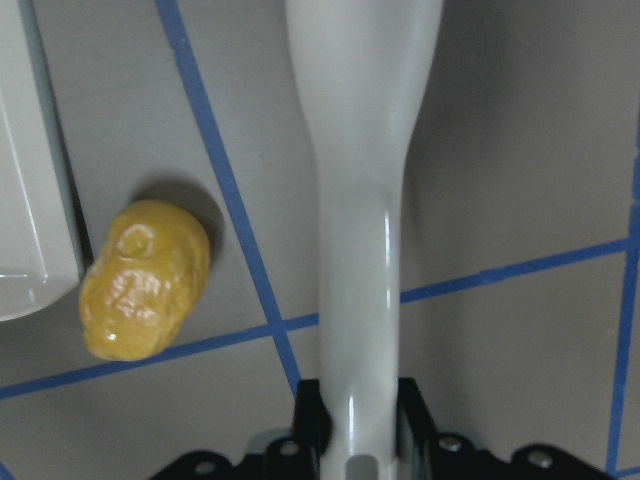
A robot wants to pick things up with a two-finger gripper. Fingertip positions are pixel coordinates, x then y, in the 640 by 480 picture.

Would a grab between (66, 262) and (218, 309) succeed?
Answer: Yes

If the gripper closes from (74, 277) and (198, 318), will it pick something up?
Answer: Yes

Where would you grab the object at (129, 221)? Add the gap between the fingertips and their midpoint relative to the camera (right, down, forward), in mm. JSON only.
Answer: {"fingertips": [[77, 246], [215, 303]], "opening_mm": 81, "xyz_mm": [-101, 22, 264]}

